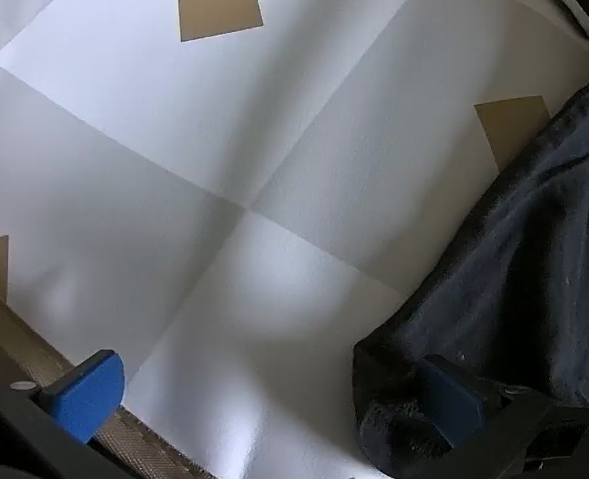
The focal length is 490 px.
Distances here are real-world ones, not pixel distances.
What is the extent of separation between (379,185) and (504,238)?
0.175ft

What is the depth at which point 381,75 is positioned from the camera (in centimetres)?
21.1

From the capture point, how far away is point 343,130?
0.651 ft

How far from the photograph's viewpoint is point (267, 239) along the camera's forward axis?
0.590 feet

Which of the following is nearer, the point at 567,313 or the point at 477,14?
the point at 567,313

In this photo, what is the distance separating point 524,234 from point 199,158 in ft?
0.444

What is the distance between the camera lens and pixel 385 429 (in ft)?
0.480

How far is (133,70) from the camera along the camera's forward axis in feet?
0.705

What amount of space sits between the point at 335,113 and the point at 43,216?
0.433ft

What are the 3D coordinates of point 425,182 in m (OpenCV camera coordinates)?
(0.052, -0.023, 0.188)

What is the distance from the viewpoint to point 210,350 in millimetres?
165

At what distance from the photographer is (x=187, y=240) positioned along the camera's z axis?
18.3 centimetres

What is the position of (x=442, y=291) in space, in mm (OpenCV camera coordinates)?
(51, 18, 164)

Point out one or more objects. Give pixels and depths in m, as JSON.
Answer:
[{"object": "counter", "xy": [148, 131], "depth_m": 0.203}]

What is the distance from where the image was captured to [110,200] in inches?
7.48

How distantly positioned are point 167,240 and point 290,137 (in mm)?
66

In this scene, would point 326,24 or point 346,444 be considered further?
point 326,24
